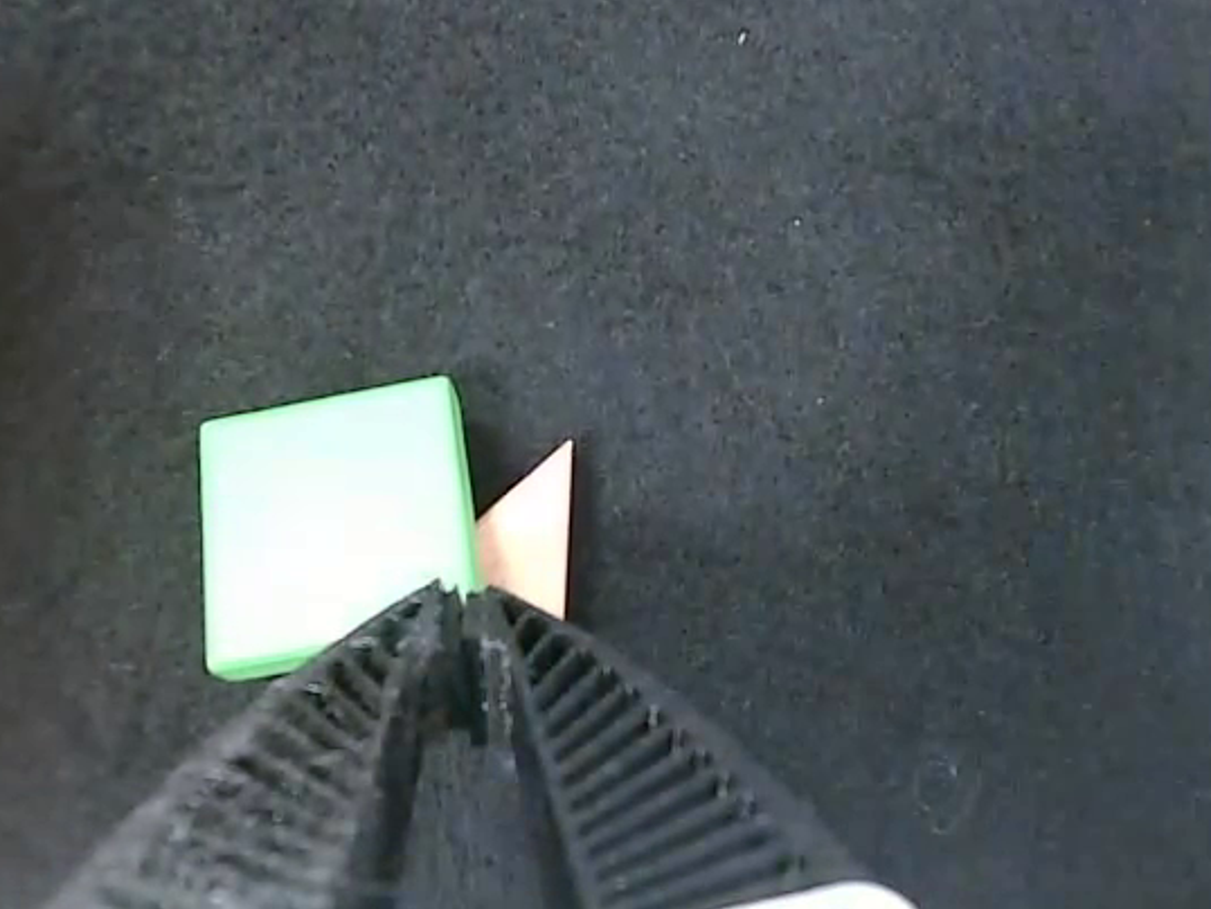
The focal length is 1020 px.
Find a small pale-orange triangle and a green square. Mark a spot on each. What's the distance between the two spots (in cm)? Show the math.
Small pale-orange triangle: pixel (532, 545), depth ≈ 13.9 cm
Green square: pixel (332, 525), depth ≈ 13.1 cm
Difference in the image plane ≈ 2.6 cm
Depth difference = 13.9 − 13.1 = 0.8 cm
Total distance = √(difference in the image plane² + depth difference²) = √(2.6² + 0.8²) = 2.7 cm
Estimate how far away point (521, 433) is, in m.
0.149
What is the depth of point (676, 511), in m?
0.149
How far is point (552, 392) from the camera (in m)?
0.150
